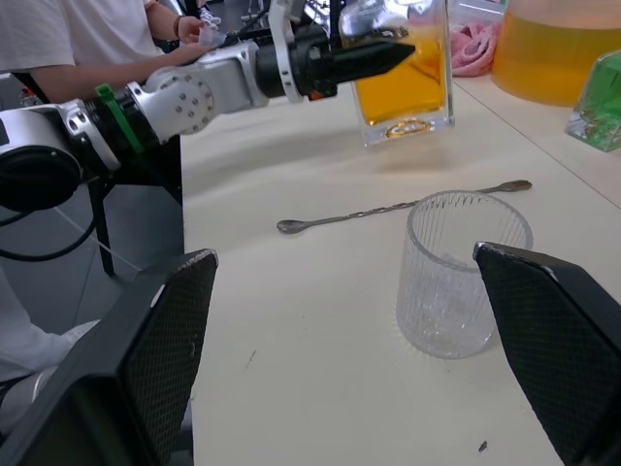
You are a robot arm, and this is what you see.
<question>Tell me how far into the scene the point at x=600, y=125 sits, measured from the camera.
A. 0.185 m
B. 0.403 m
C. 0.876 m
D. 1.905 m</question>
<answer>B. 0.403 m</answer>
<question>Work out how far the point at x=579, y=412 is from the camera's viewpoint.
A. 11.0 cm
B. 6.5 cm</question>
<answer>B. 6.5 cm</answer>
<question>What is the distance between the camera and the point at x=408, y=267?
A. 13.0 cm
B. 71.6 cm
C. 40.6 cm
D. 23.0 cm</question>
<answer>D. 23.0 cm</answer>
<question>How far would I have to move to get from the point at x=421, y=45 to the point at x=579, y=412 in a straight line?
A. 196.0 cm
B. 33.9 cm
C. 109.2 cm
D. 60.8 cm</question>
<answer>B. 33.9 cm</answer>
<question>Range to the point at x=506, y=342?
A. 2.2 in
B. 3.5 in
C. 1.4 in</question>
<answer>B. 3.5 in</answer>
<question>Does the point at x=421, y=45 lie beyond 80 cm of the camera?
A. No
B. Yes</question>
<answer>A. No</answer>
